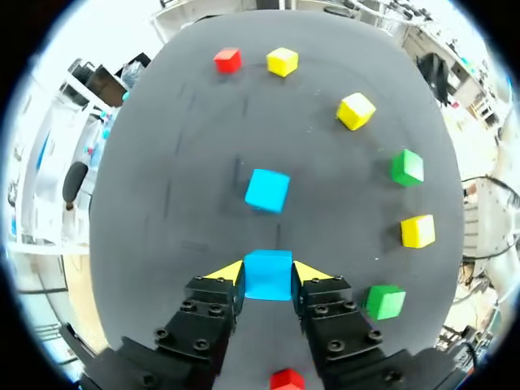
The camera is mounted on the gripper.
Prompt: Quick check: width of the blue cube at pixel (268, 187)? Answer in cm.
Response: 3.1

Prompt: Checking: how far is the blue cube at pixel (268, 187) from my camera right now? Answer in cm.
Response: 14.1

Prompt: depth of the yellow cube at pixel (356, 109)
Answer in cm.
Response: 14.9

